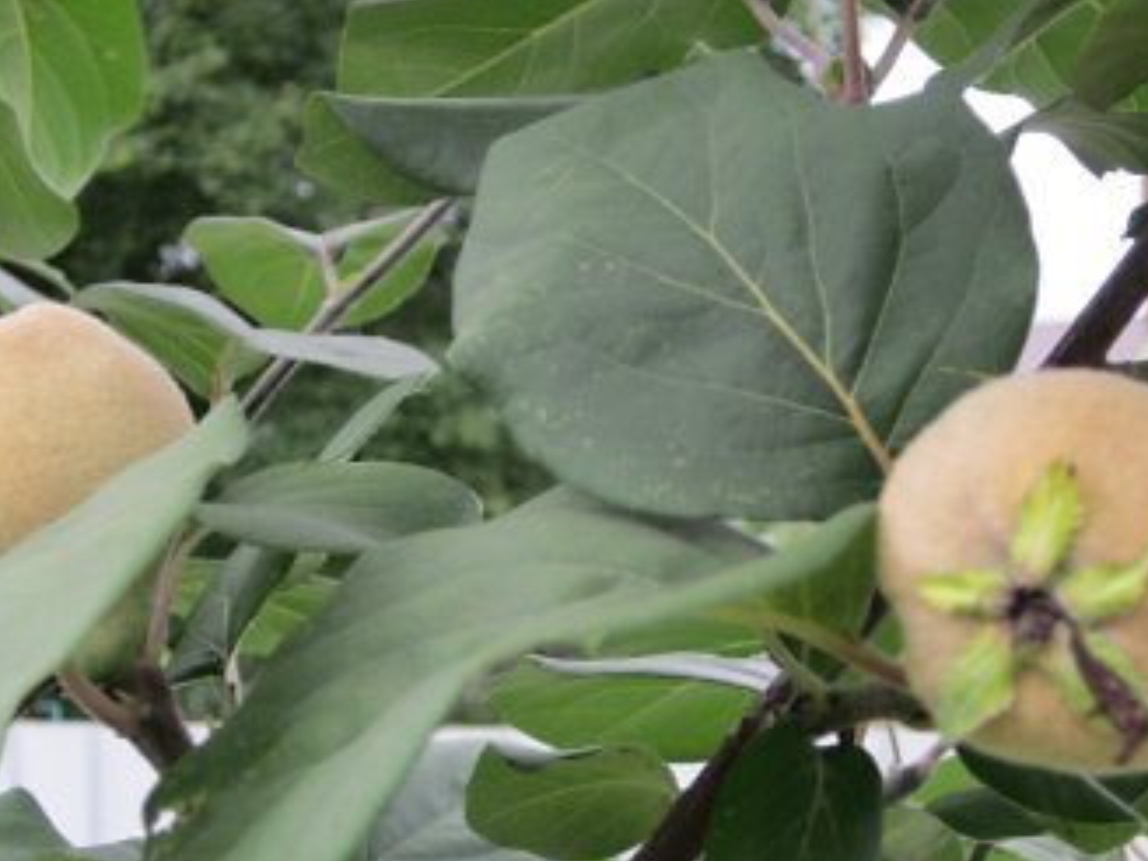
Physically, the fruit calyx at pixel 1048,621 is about 3.5 cm in length.
